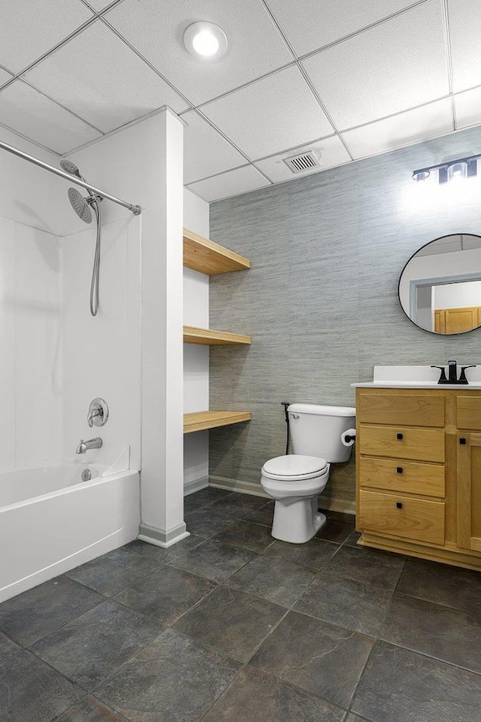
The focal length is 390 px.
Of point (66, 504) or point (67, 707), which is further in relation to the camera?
point (66, 504)

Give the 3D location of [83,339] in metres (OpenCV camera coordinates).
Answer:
(-1.00, -0.13, 2.52)

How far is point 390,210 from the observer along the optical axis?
2.49 metres

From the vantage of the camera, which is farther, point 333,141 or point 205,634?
point 333,141

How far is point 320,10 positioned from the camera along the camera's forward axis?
1.58 metres

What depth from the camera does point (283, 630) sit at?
1394 millimetres

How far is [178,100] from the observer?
211 cm

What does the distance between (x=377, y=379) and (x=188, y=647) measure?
1.77m

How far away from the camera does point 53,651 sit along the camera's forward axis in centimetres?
130

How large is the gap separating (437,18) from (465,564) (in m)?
2.41

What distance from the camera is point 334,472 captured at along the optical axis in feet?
8.59

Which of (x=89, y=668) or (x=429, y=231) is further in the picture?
(x=429, y=231)

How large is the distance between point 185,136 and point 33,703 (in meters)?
2.70

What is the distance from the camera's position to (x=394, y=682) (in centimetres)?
115

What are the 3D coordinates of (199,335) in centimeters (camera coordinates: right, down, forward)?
(-26, -16, 250)

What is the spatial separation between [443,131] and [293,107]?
0.93m

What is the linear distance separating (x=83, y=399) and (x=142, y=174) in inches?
55.6

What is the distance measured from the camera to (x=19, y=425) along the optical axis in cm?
240

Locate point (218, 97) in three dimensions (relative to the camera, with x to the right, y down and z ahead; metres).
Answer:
(-0.11, -1.38, 2.08)

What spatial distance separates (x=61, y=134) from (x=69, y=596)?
2521 mm

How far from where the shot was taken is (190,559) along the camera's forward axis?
6.40 feet

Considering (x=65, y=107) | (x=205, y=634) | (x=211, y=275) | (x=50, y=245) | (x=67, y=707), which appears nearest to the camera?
(x=67, y=707)

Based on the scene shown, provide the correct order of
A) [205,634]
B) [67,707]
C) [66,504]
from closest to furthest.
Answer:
[67,707], [205,634], [66,504]
